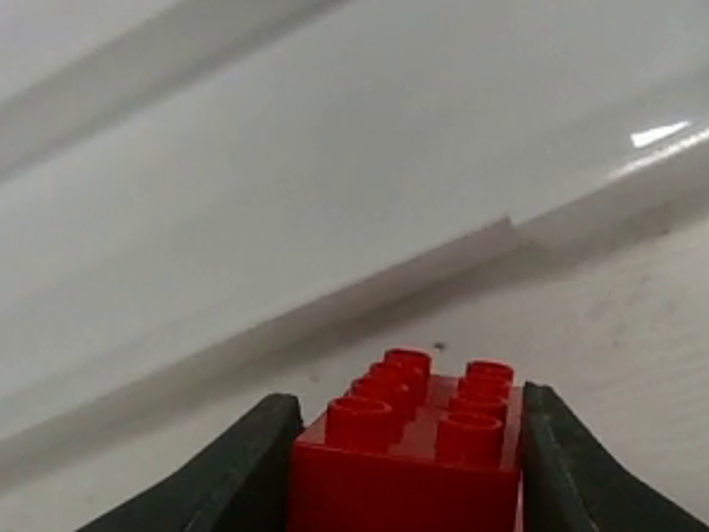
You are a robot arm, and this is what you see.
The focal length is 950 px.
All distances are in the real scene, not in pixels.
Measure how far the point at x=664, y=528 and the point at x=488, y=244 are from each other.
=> Measured in 3D, the distance from the point at x=664, y=528 to the point at x=488, y=244 is 4.9 inches.
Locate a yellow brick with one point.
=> I don't see a yellow brick.
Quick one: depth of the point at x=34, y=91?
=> The range from the camera to the point at x=34, y=91 is 9.8 inches.
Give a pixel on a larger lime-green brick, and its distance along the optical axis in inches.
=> There isn't a larger lime-green brick in this view.
